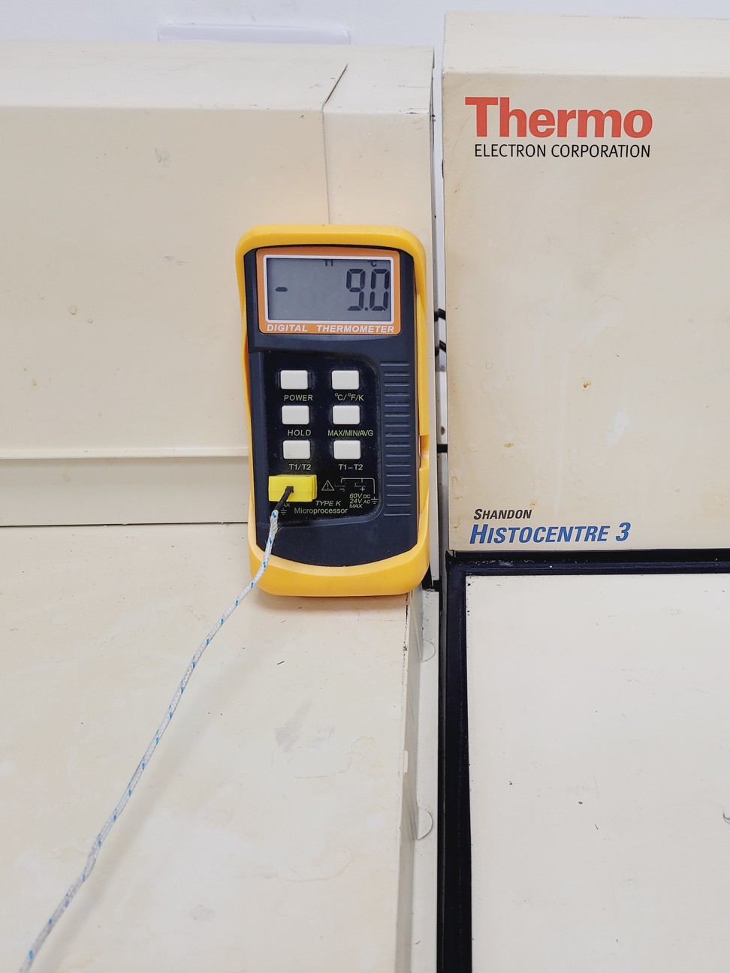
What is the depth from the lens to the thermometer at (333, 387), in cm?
40.0
